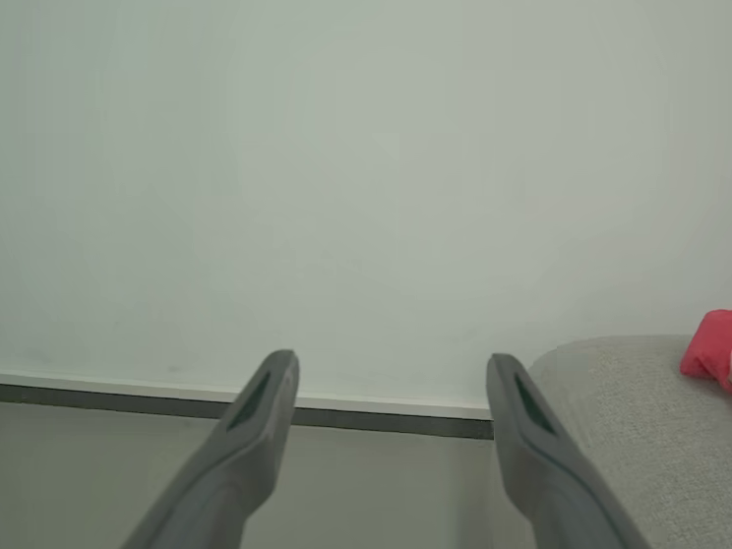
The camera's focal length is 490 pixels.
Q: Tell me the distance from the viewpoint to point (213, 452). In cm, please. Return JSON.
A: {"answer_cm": 8}
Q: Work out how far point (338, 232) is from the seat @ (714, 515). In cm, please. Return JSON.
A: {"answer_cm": 57}
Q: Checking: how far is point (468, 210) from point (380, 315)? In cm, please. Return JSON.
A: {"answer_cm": 21}
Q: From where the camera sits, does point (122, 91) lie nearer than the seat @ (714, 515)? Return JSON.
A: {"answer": false}
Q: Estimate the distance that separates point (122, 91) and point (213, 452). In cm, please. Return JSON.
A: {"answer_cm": 74}
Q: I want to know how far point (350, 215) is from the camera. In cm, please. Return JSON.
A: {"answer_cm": 71}
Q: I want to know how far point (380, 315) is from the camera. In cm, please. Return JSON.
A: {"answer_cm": 76}
